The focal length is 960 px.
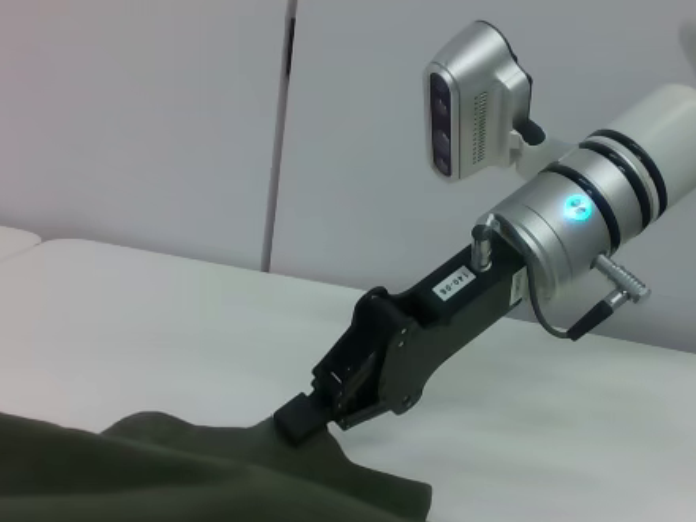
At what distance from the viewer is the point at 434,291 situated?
0.49 m

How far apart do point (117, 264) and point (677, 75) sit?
0.45m

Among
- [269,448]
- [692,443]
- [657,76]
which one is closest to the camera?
[269,448]

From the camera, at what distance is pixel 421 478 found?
0.49m

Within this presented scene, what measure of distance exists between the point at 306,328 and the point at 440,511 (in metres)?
0.24

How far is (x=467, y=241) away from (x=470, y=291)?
294 millimetres

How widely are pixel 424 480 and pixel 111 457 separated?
0.16 m

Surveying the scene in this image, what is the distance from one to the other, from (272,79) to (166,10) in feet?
0.32

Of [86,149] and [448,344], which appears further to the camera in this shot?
[86,149]

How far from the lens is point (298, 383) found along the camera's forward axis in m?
0.59

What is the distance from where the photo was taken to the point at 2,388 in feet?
1.74

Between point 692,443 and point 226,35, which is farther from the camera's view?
point 226,35

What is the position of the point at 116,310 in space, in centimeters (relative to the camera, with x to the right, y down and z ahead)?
(-16.0, 3.5, 66.7)

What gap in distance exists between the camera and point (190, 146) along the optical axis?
798 mm

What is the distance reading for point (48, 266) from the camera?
740 mm

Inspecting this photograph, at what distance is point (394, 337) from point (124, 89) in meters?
0.43

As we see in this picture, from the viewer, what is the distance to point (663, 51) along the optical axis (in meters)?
0.72

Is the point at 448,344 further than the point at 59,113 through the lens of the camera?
No

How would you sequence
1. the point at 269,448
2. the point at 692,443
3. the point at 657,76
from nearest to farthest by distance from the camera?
1. the point at 269,448
2. the point at 692,443
3. the point at 657,76

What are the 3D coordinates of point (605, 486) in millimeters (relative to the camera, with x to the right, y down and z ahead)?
(136, 119, 505)

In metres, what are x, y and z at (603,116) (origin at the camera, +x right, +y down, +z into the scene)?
(0.194, -0.110, 0.739)

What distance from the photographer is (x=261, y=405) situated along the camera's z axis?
550 millimetres

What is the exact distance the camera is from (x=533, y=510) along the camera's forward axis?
47.1cm
